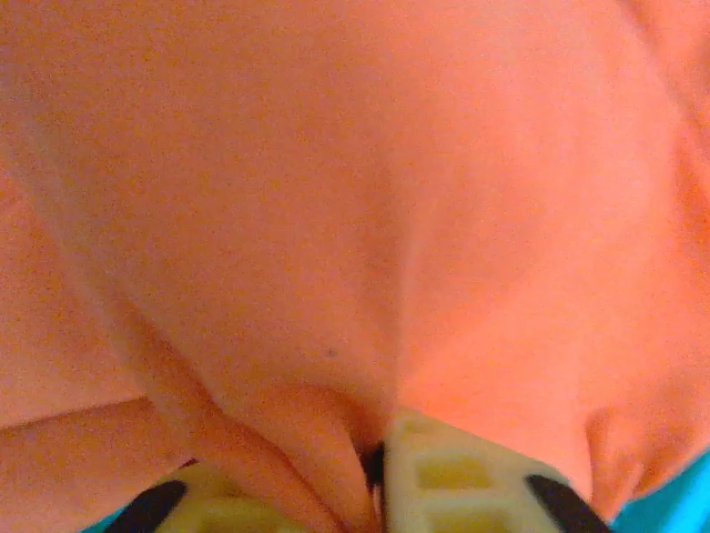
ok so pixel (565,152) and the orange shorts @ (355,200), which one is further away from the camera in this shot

pixel (565,152)

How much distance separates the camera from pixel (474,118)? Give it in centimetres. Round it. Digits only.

12

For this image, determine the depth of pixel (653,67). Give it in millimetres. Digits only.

153

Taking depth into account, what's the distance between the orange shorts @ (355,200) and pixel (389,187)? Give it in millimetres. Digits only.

10

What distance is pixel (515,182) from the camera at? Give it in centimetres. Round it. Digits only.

13

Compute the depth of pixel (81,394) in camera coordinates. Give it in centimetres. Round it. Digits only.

10

